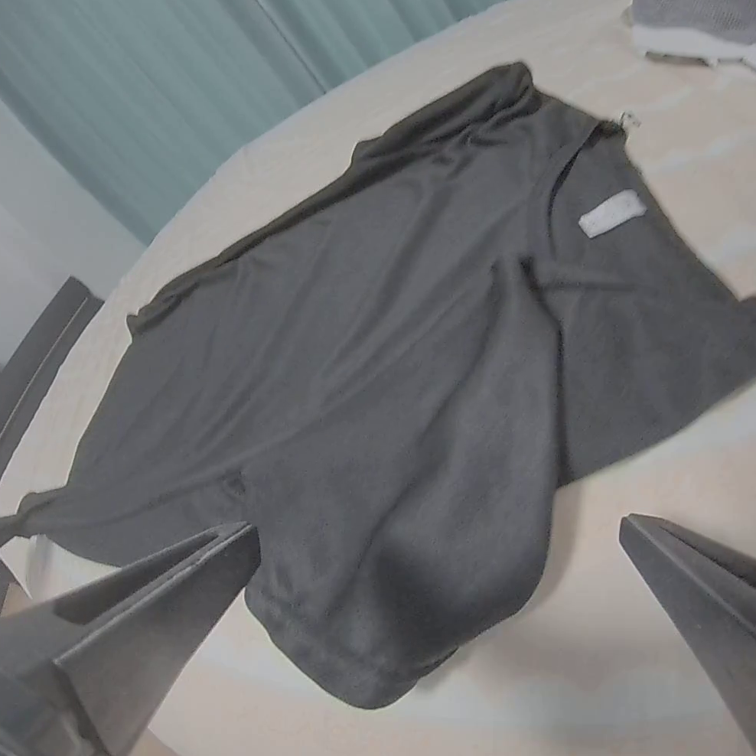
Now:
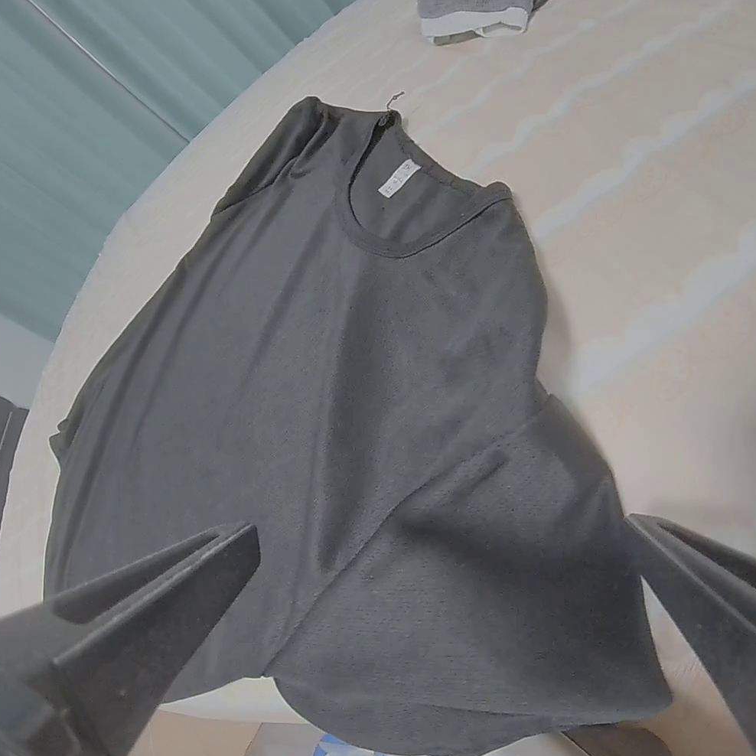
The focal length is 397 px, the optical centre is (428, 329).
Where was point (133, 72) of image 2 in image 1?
[287, 10]
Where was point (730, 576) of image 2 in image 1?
on the gripper
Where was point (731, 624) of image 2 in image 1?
on the gripper
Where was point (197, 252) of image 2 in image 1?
[309, 219]
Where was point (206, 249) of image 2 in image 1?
[321, 219]
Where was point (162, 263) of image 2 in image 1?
[268, 215]
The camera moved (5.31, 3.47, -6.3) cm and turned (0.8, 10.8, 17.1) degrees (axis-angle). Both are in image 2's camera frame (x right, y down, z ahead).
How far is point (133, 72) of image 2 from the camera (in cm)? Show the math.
In image 1: (287, 10)
Lens distortion: too large to triangulate
Estimated depth: about 112.2 cm
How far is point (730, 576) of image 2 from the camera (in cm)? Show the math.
In image 1: it moves with the camera, so can't triangulate
Estimated depth: about 5.4 cm
